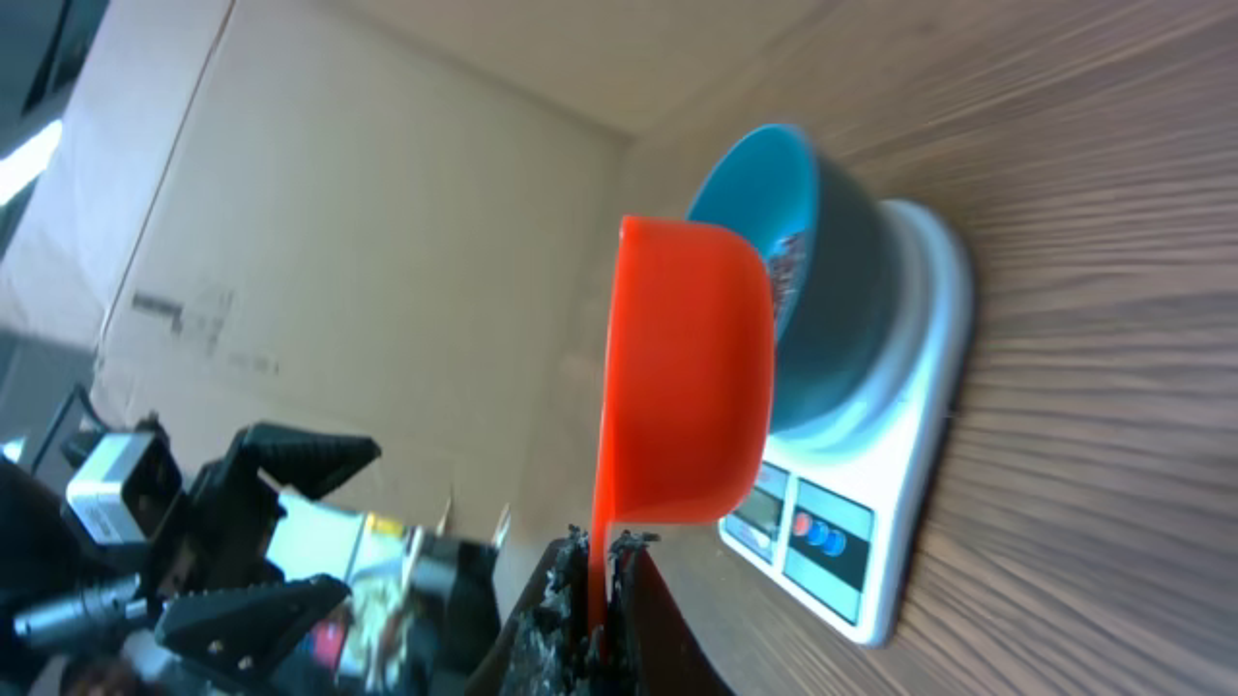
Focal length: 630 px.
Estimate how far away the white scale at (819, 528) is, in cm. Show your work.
Physical span ≈ 19.1 cm
Edge pixels: (795, 596), (966, 258)
Span in pixels = √((966 - 795)² + (596 - 258)²) = 379 px
Depth = focal length · physical span / span in pixels = 630 · 19.1 / 379 = 31.7 cm
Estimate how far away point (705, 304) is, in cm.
10.1
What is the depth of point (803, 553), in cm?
33.4
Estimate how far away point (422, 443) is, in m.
1.105
